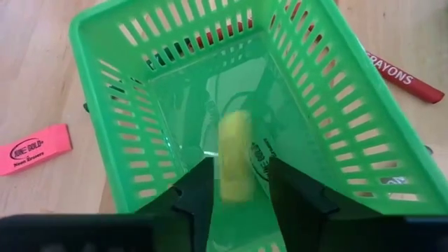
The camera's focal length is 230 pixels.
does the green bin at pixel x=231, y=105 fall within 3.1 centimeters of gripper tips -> no
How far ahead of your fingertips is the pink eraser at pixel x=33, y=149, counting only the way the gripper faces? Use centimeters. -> Estimated 4.2 centimeters.
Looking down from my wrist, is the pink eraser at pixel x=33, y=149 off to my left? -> yes
